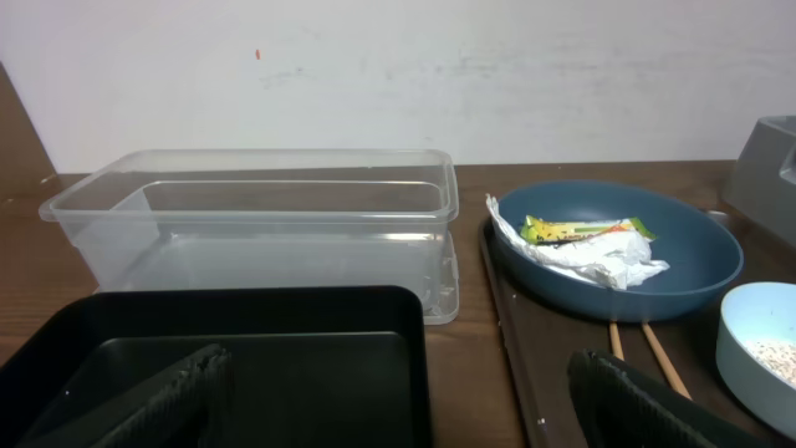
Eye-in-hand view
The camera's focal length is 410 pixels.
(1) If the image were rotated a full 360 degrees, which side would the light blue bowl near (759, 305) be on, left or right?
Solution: Right
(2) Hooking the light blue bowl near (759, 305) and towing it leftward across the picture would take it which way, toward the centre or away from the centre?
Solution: Toward the centre
